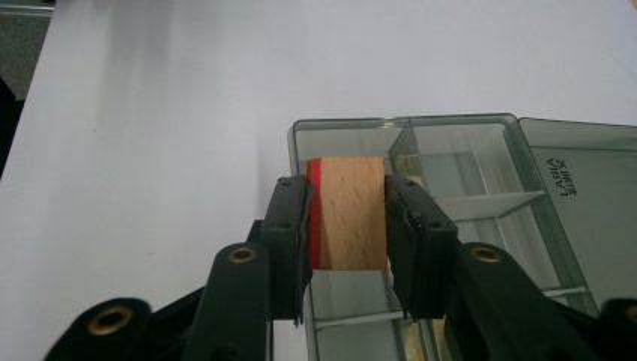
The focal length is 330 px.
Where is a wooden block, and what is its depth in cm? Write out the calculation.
Location: (347, 238)
Opposite edges: (345, 156), (348, 267)
Span in the image = √((348 - 345)² + (267 - 156)²) = 111 px
Real span ≈ 2.9 cm
Depth = focal length · real span / span in the image = 330 · 2.9 / 111 = 8.6 cm
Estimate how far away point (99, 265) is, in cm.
16.9
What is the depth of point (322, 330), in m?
0.168
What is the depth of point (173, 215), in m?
0.184
